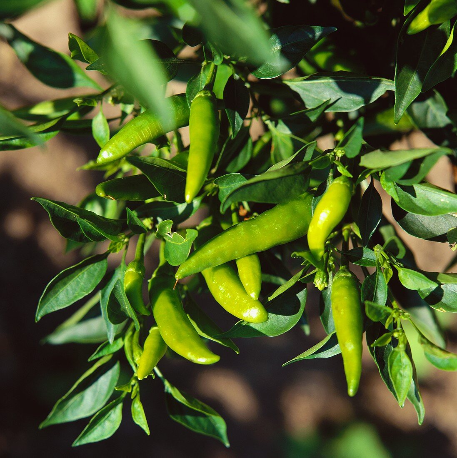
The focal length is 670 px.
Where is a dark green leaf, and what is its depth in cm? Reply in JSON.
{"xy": [340, 90], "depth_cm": 37.7}
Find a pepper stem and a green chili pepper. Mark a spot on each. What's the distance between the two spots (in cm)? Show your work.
Pepper stem: pixel (211, 77), depth ≈ 35.3 cm
Green chili pepper: pixel (252, 235), depth ≈ 33.6 cm
Gap across the image ≈ 8.7 cm
Depth gap = 35.3 − 33.6 = 1.7 cm
Straight-line distance = √(gap across the image² + depth gap²) = √(8.7² + 1.7²) = 8.9 cm
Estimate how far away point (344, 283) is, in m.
0.334
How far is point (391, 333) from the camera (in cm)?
33.0
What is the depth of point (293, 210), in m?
0.337
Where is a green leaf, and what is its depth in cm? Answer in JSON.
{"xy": [136, 65], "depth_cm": 24.6}
